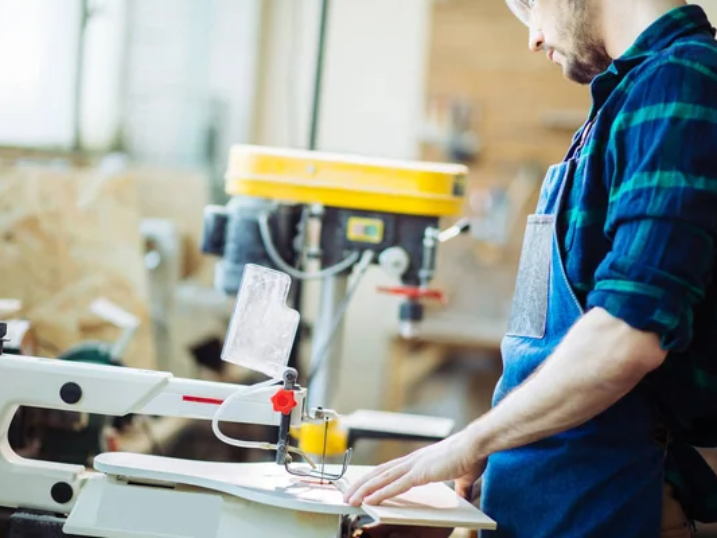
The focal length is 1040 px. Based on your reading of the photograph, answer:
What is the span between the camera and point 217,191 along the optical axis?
507 centimetres

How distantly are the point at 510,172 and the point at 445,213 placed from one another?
2774 mm

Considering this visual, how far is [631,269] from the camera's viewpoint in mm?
1177

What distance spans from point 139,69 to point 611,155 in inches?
146

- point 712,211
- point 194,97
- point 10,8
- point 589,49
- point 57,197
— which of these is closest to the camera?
point 712,211

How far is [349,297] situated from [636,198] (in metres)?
1.43

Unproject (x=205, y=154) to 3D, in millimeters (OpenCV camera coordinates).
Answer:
(-753, -565, 5122)

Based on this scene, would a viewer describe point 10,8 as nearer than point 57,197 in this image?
No

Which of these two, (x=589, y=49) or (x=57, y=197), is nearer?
(x=589, y=49)

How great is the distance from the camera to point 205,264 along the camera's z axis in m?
4.60

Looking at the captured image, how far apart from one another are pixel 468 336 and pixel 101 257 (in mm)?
2106

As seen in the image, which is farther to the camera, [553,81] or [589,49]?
[553,81]

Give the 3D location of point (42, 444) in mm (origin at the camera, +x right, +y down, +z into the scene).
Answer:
(-659, 366, 2170)

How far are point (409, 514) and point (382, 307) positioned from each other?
3.90 metres

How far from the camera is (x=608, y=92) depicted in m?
1.36

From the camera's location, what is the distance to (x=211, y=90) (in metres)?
5.20

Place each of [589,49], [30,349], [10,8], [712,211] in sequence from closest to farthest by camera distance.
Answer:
[712,211]
[589,49]
[30,349]
[10,8]

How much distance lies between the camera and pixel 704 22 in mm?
1328

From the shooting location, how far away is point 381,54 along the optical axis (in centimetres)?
522

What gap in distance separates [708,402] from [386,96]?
13.3 ft

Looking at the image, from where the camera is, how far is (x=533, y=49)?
1.50 meters

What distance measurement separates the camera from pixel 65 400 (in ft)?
4.78

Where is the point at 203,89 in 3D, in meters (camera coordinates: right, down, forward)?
(-0.76, -0.89, 5.15)
